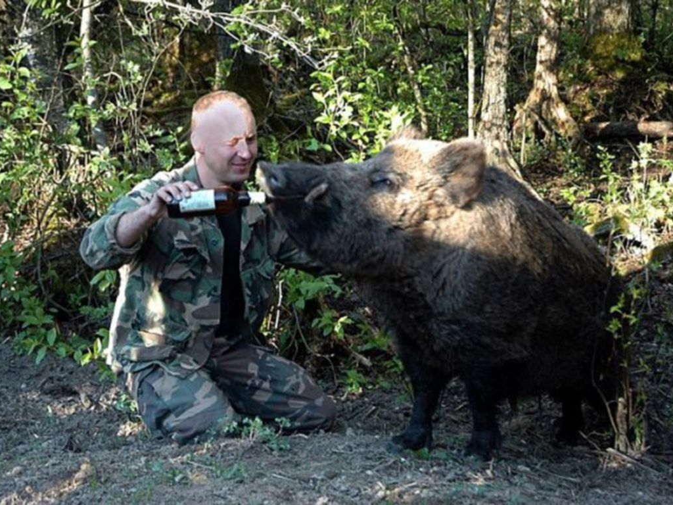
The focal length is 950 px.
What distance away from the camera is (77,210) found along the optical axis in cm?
783

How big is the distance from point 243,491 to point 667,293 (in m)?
4.54

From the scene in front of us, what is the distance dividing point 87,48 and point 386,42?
11.7 ft

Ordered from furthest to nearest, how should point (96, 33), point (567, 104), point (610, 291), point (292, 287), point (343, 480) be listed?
point (567, 104), point (96, 33), point (292, 287), point (610, 291), point (343, 480)

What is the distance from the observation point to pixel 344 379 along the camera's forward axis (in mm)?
6880

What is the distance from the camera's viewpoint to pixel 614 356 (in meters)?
5.29

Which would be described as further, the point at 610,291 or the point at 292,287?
the point at 292,287

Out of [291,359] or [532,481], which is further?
[291,359]

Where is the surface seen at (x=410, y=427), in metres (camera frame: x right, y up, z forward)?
(0.39, -0.92, 4.97)

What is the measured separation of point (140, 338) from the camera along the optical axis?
566 centimetres

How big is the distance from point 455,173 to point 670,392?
2562 millimetres

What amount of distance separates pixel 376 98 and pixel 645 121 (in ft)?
18.8

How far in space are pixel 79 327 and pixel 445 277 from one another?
13.4 feet

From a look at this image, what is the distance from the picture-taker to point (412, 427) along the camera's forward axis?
16.3 feet

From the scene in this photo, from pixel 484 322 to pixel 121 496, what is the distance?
73.1 inches

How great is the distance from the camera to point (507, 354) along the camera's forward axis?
4.65 meters

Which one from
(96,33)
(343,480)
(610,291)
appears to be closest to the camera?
(343,480)

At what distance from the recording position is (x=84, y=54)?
7.16 m

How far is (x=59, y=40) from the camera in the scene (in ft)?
28.0

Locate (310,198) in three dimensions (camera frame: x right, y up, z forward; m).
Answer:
(-0.12, 0.25, 4.39)

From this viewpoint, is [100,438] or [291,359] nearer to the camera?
[100,438]

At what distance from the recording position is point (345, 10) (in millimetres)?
8361

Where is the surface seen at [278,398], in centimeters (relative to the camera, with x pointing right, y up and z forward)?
(-36, -92, 595)
